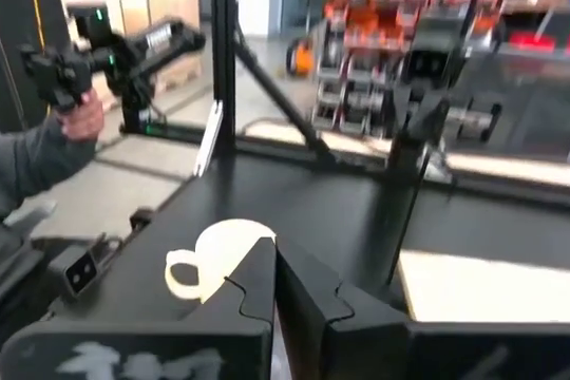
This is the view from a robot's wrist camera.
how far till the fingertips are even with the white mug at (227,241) 21.8 cm
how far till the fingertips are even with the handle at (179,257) 20.7 cm
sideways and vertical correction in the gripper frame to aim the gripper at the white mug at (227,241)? left: 2.3 cm, then down: 11.8 cm
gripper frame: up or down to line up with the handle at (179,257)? down
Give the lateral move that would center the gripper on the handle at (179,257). left: 7.2 cm
